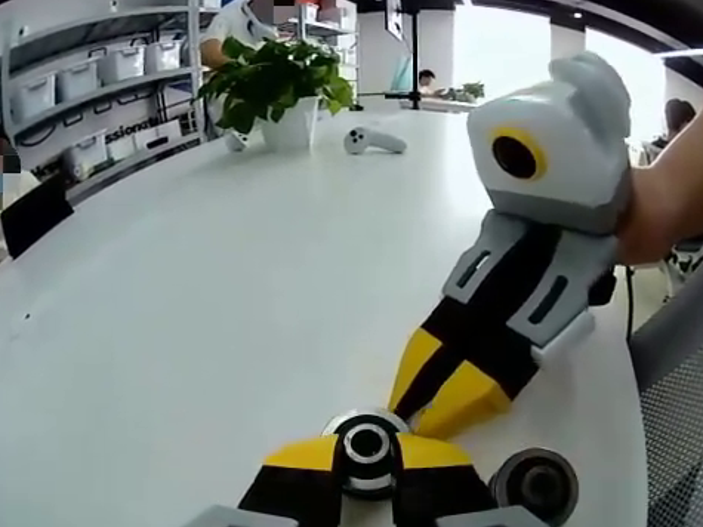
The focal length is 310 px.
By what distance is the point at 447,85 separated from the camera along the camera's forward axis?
4.295 metres

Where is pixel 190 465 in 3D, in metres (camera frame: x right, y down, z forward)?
(-0.087, 0.101, 0.122)

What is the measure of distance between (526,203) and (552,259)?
0.031m

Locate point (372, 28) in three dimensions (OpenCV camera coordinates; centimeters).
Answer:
(23.2, -399.0, 421.0)

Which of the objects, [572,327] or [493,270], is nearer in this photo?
[572,327]

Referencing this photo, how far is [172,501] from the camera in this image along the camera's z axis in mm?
103

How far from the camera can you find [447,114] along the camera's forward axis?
4.579 ft

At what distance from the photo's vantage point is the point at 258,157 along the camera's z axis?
68.3cm

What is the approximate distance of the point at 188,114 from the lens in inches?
90.91

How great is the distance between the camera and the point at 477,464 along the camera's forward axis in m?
0.117

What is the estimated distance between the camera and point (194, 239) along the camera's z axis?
0.343 metres

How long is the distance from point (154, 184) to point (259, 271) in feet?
1.908

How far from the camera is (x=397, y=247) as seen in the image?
11.43 inches

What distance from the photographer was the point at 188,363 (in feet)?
0.599

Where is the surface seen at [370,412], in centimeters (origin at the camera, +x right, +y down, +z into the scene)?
(0.8, 6.7, 13.0)

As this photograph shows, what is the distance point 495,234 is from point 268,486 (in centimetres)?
15.9

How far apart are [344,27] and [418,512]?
15.112 ft

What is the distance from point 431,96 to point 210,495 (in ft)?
13.934

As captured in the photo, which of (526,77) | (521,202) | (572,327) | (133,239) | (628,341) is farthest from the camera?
(526,77)

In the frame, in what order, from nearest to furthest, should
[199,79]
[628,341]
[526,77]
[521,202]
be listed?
[521,202] < [628,341] < [199,79] < [526,77]

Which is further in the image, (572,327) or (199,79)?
(199,79)

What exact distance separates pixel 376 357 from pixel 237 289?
0.442ft
